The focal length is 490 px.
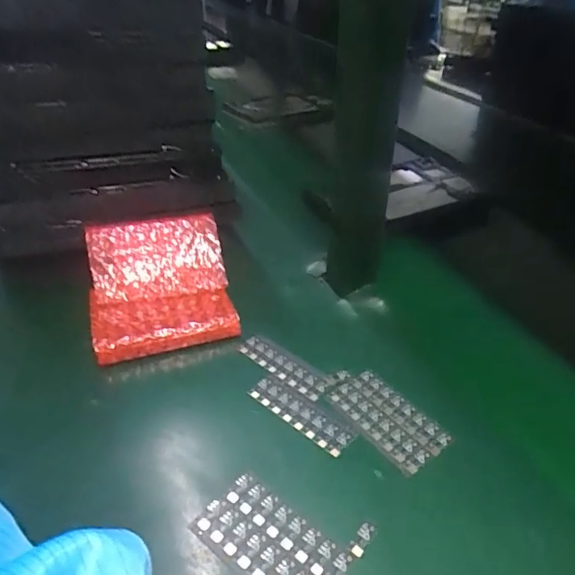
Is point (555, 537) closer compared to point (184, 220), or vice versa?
point (555, 537)

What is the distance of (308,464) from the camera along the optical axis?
35.0 centimetres

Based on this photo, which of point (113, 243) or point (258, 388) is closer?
point (258, 388)

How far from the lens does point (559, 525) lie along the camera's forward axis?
0.322 m

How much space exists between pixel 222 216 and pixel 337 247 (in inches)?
7.98

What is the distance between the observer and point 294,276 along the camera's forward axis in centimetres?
55.3

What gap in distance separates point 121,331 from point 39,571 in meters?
0.237

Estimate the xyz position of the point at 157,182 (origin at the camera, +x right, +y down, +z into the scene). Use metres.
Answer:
(-0.137, -0.111, 0.529)

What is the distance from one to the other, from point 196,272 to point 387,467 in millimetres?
257

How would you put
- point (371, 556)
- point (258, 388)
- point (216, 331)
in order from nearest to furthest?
1. point (371, 556)
2. point (258, 388)
3. point (216, 331)

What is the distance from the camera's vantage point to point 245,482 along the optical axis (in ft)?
1.097

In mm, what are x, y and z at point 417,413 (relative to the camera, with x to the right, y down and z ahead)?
(103, 100, 379)

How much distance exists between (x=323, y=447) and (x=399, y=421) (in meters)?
0.065

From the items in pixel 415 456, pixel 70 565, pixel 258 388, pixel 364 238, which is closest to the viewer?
pixel 70 565

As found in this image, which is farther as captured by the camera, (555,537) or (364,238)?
(364,238)

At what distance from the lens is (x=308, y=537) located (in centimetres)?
30.4

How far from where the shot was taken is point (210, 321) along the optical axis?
1.473ft

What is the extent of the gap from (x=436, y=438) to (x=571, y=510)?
0.331ft

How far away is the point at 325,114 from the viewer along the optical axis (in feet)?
3.672

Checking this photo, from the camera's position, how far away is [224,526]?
310 mm

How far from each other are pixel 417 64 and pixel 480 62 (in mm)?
214

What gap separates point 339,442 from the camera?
36.4 cm

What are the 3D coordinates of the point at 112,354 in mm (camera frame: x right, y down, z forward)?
(-149, 57, 426)
